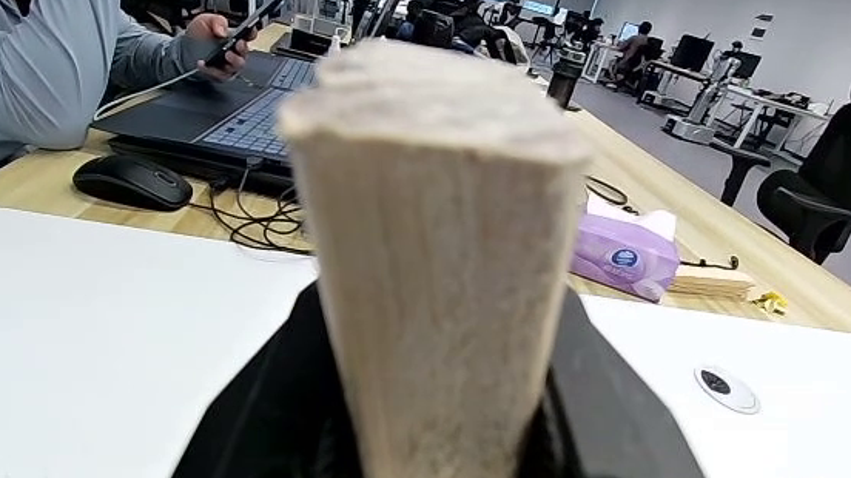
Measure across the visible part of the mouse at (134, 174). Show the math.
Actual size ≈ 5.7 cm
Endpoints: (128, 206), (138, 157)
Apparent size = √((138 - 128)² + (206 - 157)²) = 50 px
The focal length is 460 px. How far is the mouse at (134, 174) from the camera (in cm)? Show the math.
Distance from the camera = focal length × actual size / apparent size = 460 × 5.7 / 50 = 52.4 cm
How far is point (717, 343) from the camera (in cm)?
52.3
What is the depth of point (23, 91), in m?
0.498
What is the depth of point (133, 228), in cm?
44.8
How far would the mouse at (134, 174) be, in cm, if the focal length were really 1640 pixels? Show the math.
Distance from the camera = focal length × actual size / apparent size = 1640 × 5.7 / 50 = 187.0 cm
